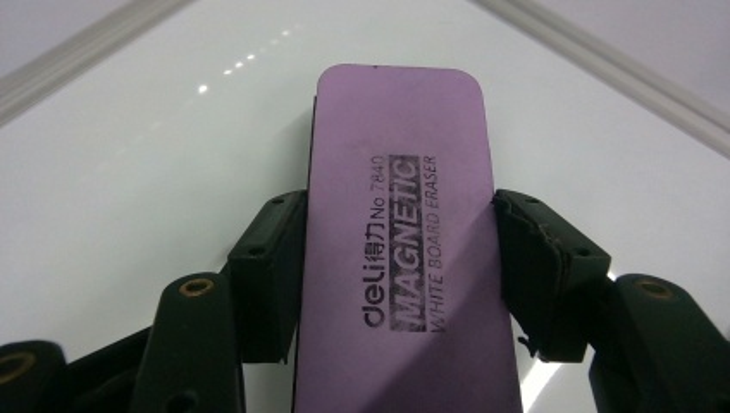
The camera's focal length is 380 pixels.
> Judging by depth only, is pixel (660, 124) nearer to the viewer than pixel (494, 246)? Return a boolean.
false
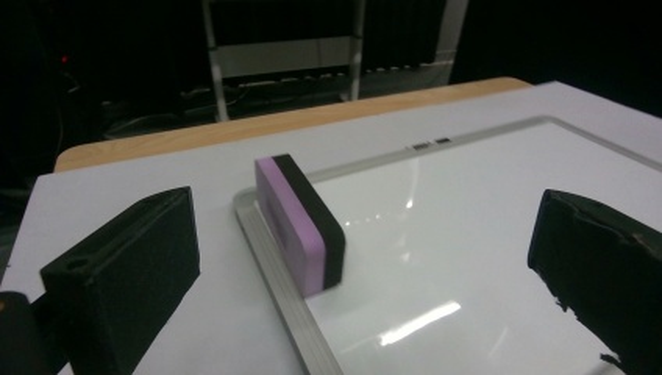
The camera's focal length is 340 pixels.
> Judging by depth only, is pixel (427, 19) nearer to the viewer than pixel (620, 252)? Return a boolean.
false
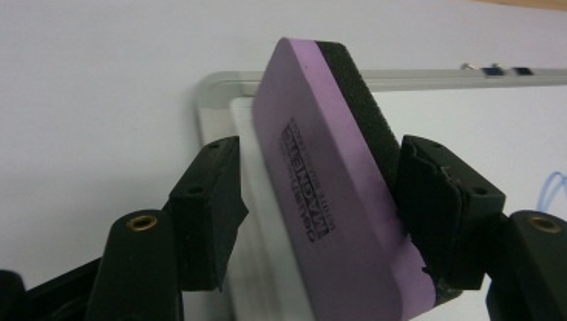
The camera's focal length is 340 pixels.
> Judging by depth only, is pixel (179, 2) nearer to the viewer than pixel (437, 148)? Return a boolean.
false
